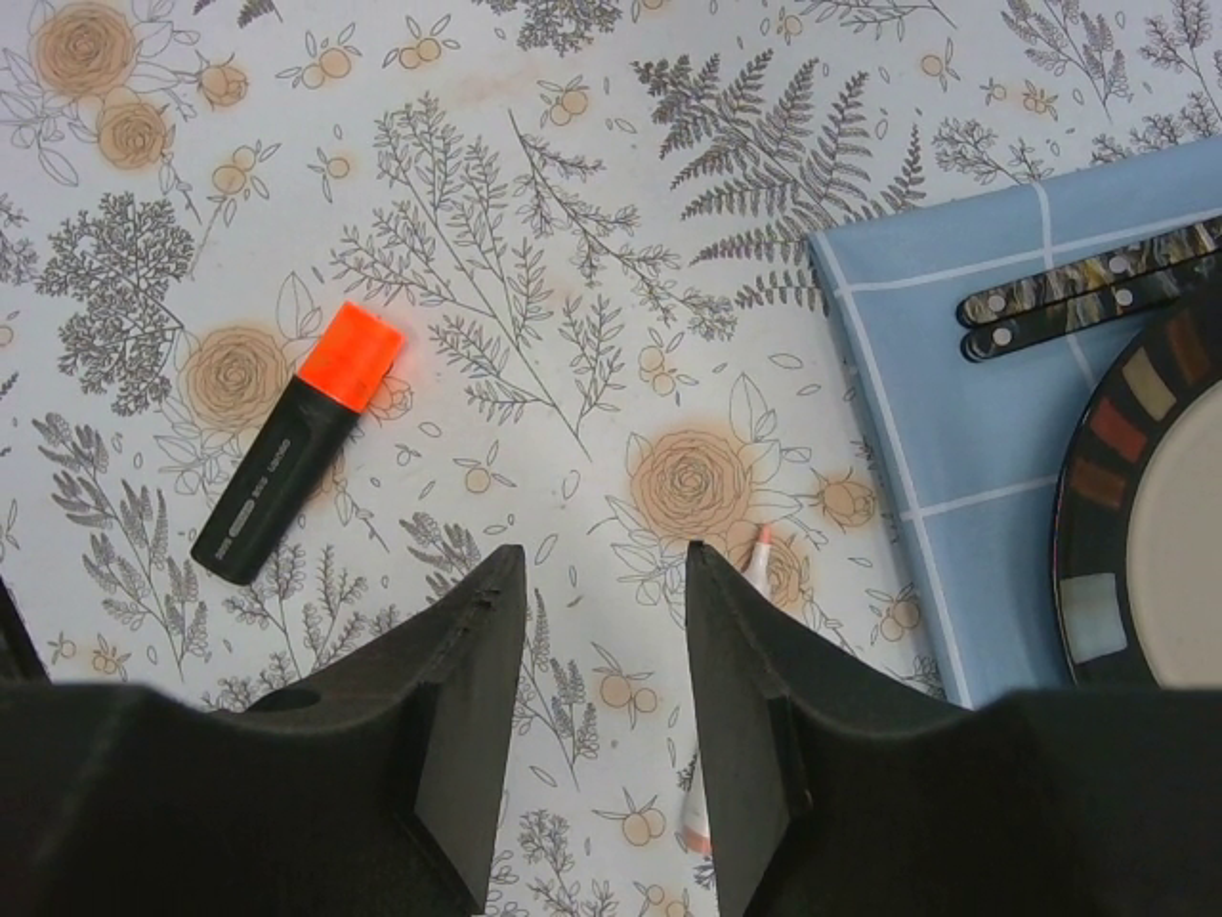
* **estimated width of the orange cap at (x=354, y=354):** 1.0 inches
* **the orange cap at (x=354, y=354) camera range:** 10.3 inches
